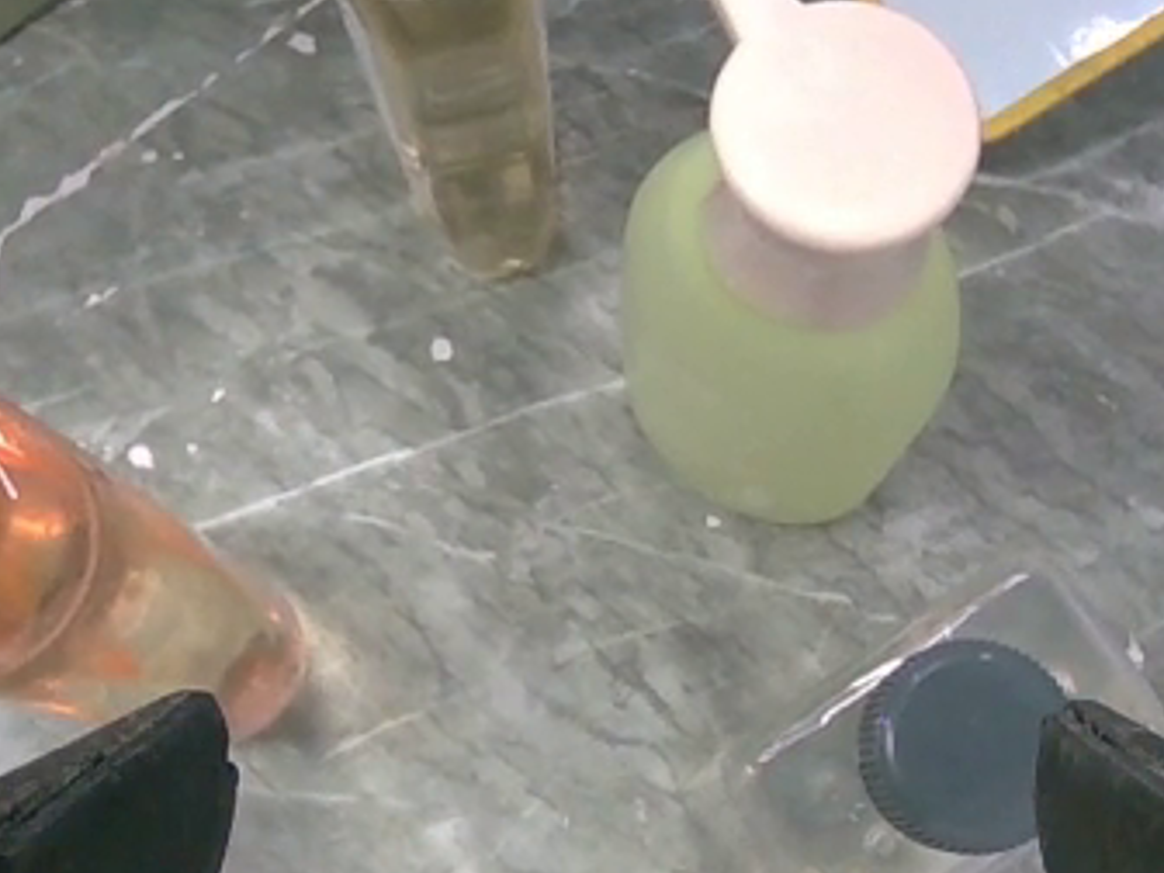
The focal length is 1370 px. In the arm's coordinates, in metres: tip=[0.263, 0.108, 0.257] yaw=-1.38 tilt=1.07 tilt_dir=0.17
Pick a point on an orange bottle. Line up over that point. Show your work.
Orange bottle: pixel (1, 549)
Going straight down, the gripper lands at: (643, 775)
Gap right in the picture ≈ -0.109 m
Gap up in the picture ≈ 0.032 m
Picture right, in the arm's axes = (cos(yaw), sin(yaw)) = (cos(-1.38), sin(-1.38)) = (0.190, -0.982)
Picture up, in the arm's axes = (-sin(yaw), cos(yaw)) = (0.982, 0.190)
Move = gap right × picture right + gap up × picture up = -0.109 × (0.190, -0.982) + 0.032 × (0.982, 0.190) = (0.011, 0.113) m
Target = tip + move = (0.263, 0.108) + (0.011, 0.113) = (0.274, 0.221) m
Length of the move = √(0.011² + 0.113²) = 0.114 m
Already lined up (within 0.02 m)? 0.114 ≥ 0.02, so no
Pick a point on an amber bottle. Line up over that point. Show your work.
Amber bottle: pixel (434, 15)
Going straight down, the gripper lands at: (643, 775)
Gap right in the picture ≈ -0.047 m
Gap up in the picture ≈ 0.155 m
Picture right, in the arm's axes = (cos(yaw), sin(yaw)) = (cos(-1.38), sin(-1.38)) = (0.190, -0.982)
Picture up, in the arm's axes = (-sin(yaw), cos(yaw)) = (0.982, 0.190)
Move = gap right × picture right + gap up × picture up = -0.047 × (0.190, -0.982) + 0.155 × (0.982, 0.190) = (0.143, 0.076) m
Target = tip + move = (0.263, 0.108) + (0.143, 0.076) = (0.406, 0.184) m
Length of the move = √(0.143² + 0.076²) = 0.162 m
Already lined up (within 0.02 m)? 0.162 ≥ 0.02, so no
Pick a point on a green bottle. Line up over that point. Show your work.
Green bottle: pixel (798, 292)
Going straight down, the gripper lands at: (643, 775)
Gap right in the picture ≈ 0.027 m
Gap up in the picture ≈ 0.086 m
Picture right, in the arm's axes = (cos(yaw), sin(yaw)) = (cos(-1.38), sin(-1.38)) = (0.190, -0.982)
Picture up, in the arm's axes = (-sin(yaw), cos(yaw)) = (0.982, 0.190)
Move = gap right × picture right + gap up × picture up = 0.027 × (0.190, -0.982) + 0.086 × (0.982, 0.190) = (0.090, -0.010) m
Target = tip + move = (0.263, 0.108) + (0.090, -0.010) = (0.353, 0.098) m
Length of the move = √(0.090² + (-0.010)²) = 0.091 m
Already lined up (within 0.02 m)? 0.091 ≥ 0.02, so no
